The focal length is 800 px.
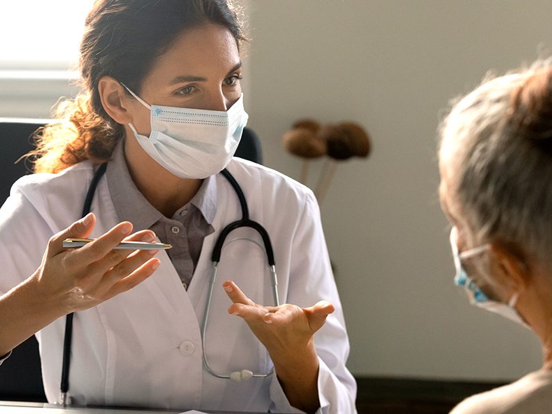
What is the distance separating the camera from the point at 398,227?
2.77 meters

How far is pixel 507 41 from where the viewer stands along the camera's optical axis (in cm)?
266

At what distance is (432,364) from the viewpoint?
281 centimetres

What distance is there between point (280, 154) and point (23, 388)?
1.36 meters

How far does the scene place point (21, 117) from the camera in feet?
9.16

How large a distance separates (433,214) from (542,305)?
6.28 ft

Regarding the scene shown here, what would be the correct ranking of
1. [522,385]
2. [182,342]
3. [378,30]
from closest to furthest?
1. [522,385]
2. [182,342]
3. [378,30]

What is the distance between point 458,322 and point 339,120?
801 millimetres

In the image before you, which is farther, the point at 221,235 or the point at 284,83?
the point at 284,83

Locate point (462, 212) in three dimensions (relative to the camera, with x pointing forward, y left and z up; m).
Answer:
(0.85, -0.19, -0.01)

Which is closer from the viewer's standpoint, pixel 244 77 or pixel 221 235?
pixel 221 235

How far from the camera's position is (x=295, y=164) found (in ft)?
9.02

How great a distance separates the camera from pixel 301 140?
2.59m

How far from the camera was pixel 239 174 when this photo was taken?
1.57 metres

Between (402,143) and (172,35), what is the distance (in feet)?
4.71

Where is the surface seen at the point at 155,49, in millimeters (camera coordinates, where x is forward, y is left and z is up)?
(1428, 217, 282)

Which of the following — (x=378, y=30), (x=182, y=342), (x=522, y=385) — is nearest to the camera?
(x=522, y=385)

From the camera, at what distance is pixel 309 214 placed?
1.56 metres

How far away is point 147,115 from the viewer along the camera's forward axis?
4.83 feet

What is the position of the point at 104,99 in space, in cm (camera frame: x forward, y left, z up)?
(151, 33, 21)

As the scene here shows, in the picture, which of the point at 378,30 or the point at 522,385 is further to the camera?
the point at 378,30

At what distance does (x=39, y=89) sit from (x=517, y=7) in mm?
1633

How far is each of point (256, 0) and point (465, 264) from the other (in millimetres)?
1929
